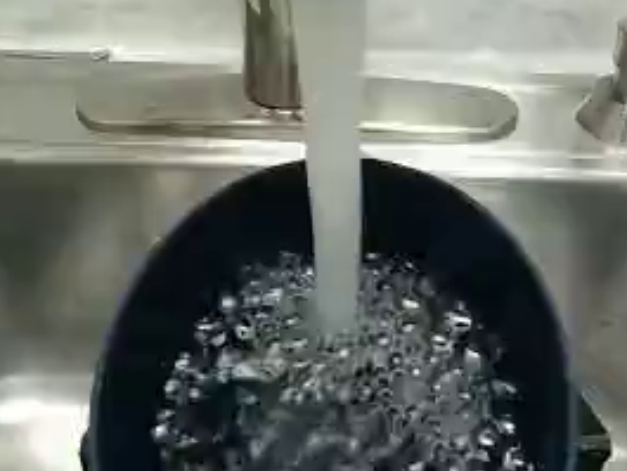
As far as I can tell, point (8, 368) is 40.4cm from the camera.
As far as I can tell, point (20, 10) is 40.1cm from the camera.
As far as I can tell, point (235, 223) is 13.0cm from the camera.
As far as I can tell, point (22, 145) is 32.9cm from the camera.
As far as I can tell, point (408, 145) is 31.6cm from the camera.
As far as I can tell, point (299, 214) is 13.3cm from the camera.
From the viewpoint of this photo, point (185, 27) is 39.7cm away.
A string stretched from point (408, 145) to point (299, 214) would measure 19.7cm.
